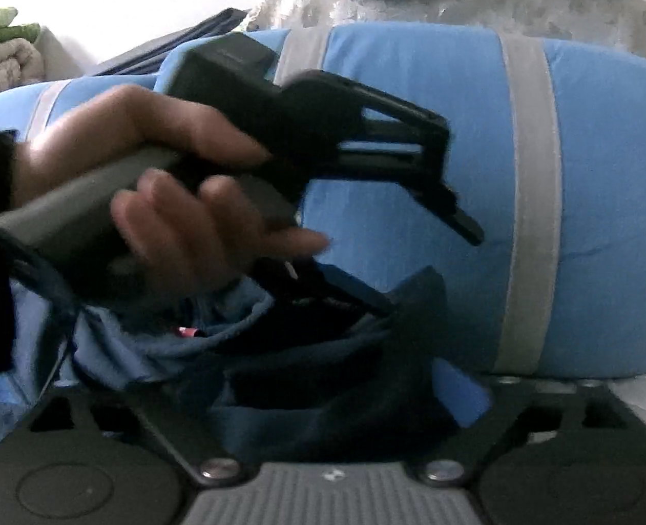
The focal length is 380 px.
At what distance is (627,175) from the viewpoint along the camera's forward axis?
0.793ft

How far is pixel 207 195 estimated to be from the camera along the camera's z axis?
0.157 meters

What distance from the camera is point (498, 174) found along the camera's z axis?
0.274 m

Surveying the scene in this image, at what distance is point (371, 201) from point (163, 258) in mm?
191

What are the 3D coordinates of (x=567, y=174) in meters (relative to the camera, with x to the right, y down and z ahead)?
(0.198, -0.072, 0.257)

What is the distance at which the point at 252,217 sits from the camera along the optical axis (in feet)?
0.557

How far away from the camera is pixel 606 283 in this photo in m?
0.257

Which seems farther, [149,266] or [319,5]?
[319,5]

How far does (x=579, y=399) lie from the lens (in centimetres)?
7.2

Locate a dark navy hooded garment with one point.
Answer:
(334, 382)

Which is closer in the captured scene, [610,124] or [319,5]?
[610,124]

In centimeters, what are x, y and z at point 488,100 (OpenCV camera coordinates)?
(13.6, -13.4, 27.3)

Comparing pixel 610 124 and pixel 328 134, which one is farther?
pixel 610 124

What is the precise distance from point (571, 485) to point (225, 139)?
0.563ft

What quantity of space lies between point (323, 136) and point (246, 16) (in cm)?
39.5

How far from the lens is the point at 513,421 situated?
0.067m

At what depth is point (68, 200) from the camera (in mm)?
127

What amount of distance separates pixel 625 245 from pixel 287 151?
0.285m
